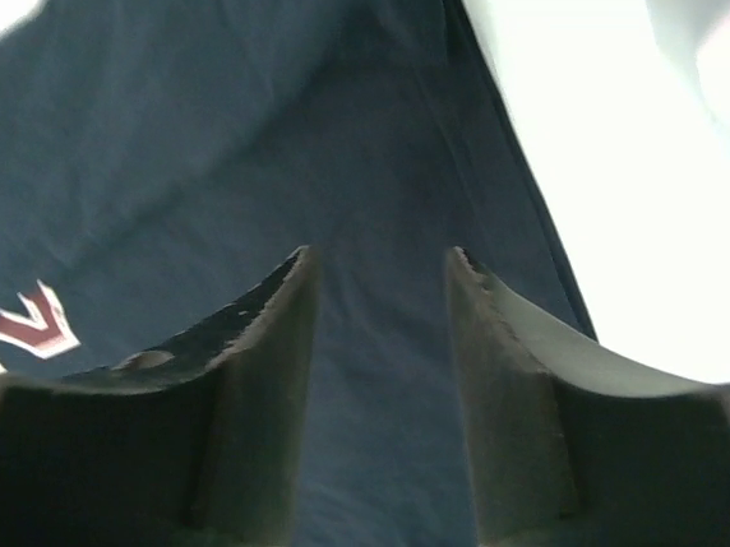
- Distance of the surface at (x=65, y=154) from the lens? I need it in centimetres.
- It's about 27.0 centimetres away.
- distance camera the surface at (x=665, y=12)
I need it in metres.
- Depth: 0.171 metres.
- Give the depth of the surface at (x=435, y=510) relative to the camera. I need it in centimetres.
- Around 23.5 centimetres.
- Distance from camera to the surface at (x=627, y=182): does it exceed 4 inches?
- yes
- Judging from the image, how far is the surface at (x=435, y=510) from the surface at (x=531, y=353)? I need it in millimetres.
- Around 189 millimetres, point to point.
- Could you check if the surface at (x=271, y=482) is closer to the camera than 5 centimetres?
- no
